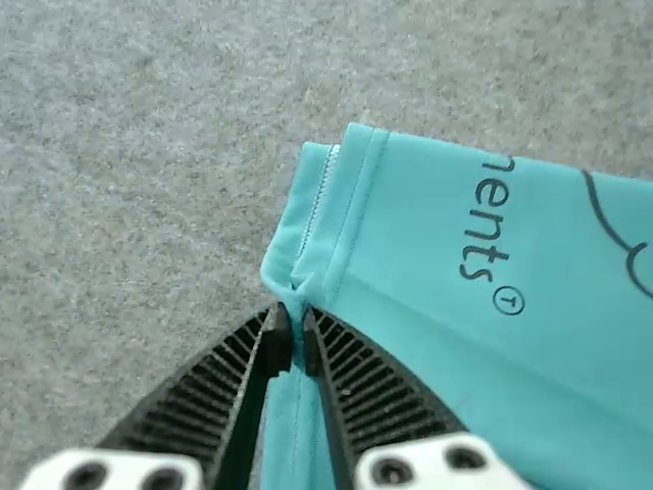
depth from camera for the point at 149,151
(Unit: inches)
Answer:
8.9 inches
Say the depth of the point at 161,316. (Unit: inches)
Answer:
7.8 inches
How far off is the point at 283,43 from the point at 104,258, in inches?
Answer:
5.4 inches
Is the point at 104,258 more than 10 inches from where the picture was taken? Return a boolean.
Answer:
False
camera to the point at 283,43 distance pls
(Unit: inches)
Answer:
9.3 inches
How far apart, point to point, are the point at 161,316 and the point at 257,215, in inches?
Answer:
2.3 inches
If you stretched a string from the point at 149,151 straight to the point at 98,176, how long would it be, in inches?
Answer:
1.1 inches
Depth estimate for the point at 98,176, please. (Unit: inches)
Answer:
8.9 inches
